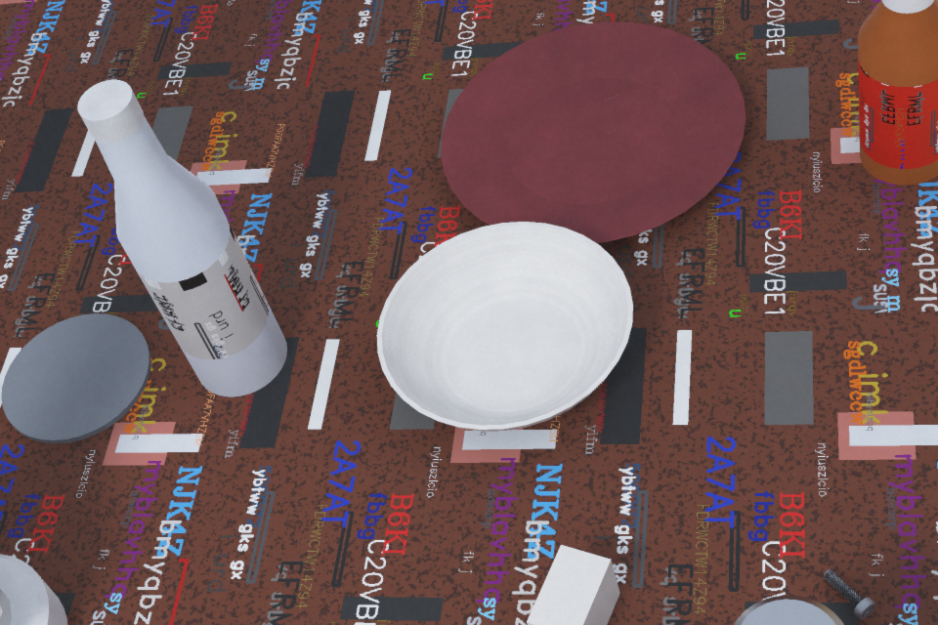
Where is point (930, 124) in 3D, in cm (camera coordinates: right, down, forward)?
(27.5, -11.2, 94.4)

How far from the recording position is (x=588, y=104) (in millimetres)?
1077

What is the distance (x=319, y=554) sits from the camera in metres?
0.906

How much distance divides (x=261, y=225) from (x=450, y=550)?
29.8 cm

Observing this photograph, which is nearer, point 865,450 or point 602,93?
point 865,450

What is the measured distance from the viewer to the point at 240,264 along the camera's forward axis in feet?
3.048

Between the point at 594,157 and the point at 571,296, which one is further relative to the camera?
the point at 594,157

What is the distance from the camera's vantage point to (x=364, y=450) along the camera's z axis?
94.4cm

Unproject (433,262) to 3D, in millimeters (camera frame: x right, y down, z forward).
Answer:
(-22, -31, 981)

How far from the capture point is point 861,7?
1088 mm

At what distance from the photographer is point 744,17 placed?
110.5cm

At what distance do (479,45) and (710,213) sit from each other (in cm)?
24.0

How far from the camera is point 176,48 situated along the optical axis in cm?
121.0

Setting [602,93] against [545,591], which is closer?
[545,591]

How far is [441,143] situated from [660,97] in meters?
0.152

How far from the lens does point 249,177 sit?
1.107 m

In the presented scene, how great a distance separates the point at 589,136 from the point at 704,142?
8.0cm
